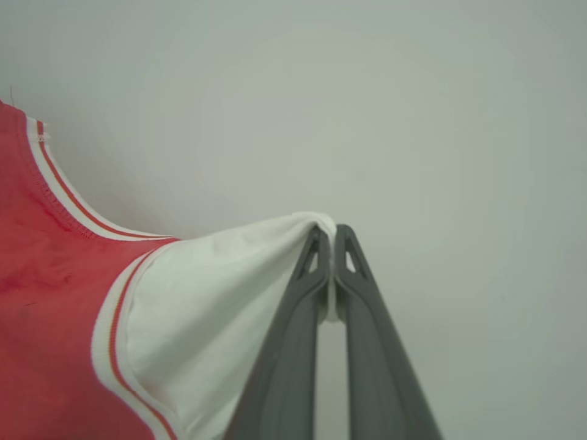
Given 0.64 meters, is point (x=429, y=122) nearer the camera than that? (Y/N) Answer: Y
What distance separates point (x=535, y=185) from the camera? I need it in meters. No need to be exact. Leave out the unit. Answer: 0.24
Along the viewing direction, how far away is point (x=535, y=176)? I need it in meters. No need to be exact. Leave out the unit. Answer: 0.24
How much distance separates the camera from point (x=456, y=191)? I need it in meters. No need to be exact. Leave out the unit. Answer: 0.27
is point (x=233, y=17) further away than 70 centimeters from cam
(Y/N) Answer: N
